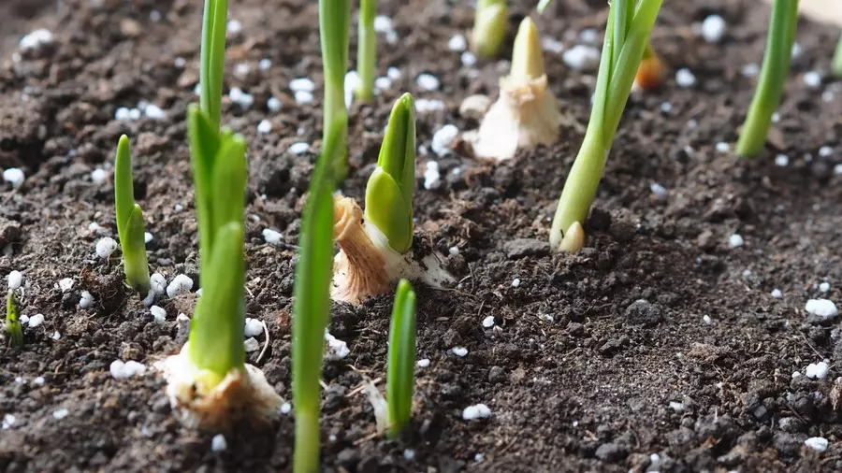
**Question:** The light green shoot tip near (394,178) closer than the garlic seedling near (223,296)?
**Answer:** nope

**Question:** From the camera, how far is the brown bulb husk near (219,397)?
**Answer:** 30.7 centimeters

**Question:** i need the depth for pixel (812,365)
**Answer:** 36.0 centimeters

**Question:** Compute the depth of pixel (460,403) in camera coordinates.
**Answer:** 33.7 centimeters

